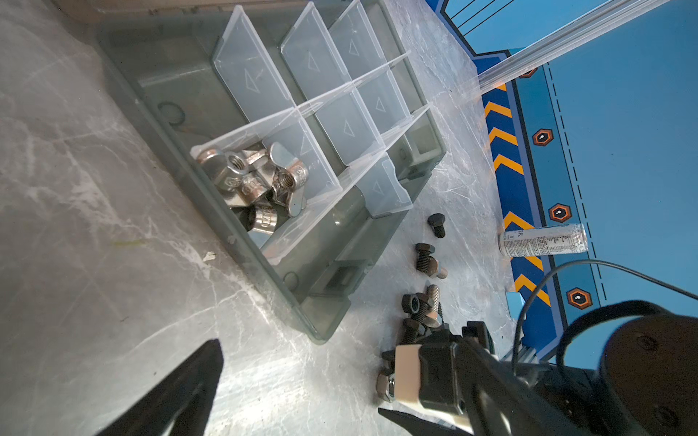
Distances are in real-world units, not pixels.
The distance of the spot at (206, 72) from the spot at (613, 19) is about 85.9 centimeters.
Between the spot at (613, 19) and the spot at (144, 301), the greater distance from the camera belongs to the spot at (613, 19).
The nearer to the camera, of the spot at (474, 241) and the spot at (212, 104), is the spot at (212, 104).
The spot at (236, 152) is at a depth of 15.9 centimeters.
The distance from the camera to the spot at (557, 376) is 17.4 centimeters.
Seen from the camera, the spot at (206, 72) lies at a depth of 18.4 centimeters.
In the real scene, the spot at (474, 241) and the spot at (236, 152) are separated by 47.7 centimeters, point to point.
